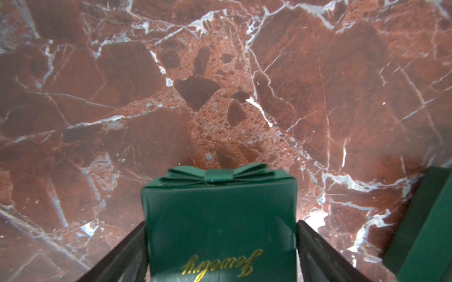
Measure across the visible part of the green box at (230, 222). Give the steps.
Actual size ≈ 8.1 cm
Edges: (145, 222), (295, 222)
Size in pixels = 295 − 145 = 150 px
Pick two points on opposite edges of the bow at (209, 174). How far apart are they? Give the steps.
Actual size ≈ 6.3 cm
Edges: (164, 176), (274, 172)
Size in pixels = √((274 − 164)² + (176 − 172)²) = 110 px
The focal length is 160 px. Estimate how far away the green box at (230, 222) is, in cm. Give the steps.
Depth = focal length × actual size ÷ size in pixels = 160 × 8.1 ÷ 150 = 8.6 cm
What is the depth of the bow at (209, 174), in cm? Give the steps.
Depth = focal length × actual size ÷ size in pixels = 160 × 6.3 ÷ 110 = 9.2 cm
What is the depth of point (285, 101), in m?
0.119
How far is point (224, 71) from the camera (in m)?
0.117
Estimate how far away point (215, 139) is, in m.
0.119
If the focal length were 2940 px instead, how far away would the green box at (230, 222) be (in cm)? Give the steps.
Depth = focal length × actual size ÷ size in pixels = 2940 × 8.1 ÷ 150 = 158.8 cm
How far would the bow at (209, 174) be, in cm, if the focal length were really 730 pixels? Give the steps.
Depth = focal length × actual size ÷ size in pixels = 730 × 6.3 ÷ 110 = 41.8 cm
